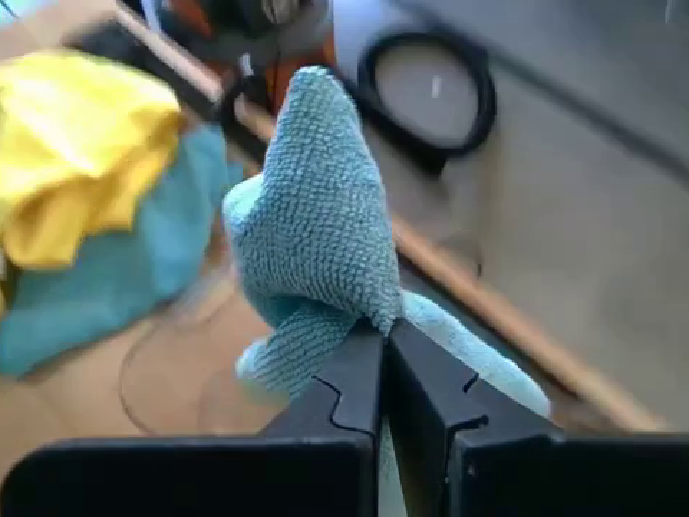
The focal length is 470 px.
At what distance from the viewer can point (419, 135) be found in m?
1.386

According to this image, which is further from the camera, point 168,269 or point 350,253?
point 168,269

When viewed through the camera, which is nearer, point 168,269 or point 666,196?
point 168,269

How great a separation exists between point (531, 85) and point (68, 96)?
161.8 cm

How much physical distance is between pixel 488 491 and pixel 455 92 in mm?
1698

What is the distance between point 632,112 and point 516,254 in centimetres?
75.8

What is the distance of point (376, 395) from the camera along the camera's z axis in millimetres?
70

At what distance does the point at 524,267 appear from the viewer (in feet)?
4.362

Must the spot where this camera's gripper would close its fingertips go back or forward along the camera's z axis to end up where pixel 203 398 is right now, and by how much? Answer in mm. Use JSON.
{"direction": "forward", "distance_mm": 236}

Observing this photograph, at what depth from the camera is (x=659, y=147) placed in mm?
1554

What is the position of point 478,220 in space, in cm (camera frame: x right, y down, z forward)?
(40.0, -11.3, 139.3)

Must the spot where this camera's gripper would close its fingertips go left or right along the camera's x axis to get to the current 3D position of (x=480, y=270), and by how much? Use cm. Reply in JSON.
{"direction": "right", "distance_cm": 37.2}

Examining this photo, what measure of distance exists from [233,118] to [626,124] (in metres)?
1.610

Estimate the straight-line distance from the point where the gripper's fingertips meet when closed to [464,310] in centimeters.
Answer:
28.4

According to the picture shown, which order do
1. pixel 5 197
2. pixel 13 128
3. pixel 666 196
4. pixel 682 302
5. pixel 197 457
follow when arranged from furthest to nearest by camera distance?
pixel 666 196 → pixel 682 302 → pixel 13 128 → pixel 5 197 → pixel 197 457

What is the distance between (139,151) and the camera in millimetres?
380

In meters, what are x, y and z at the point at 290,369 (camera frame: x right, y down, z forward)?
(-0.013, 0.027, 0.113)

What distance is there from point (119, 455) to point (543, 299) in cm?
137.8

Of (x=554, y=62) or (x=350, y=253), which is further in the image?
(x=554, y=62)

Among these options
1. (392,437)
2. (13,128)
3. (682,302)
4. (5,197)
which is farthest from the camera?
(682,302)

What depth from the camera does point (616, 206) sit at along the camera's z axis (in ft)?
4.724

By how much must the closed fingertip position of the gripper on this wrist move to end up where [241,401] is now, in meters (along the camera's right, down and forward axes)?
(-0.086, 0.087, 0.236)

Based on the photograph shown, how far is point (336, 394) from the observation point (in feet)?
0.227

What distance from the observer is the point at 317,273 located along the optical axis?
110mm

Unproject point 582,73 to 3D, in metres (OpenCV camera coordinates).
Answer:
(0.861, -0.669, 1.685)

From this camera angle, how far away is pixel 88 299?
14.18 inches

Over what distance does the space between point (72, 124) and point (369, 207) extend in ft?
1.177
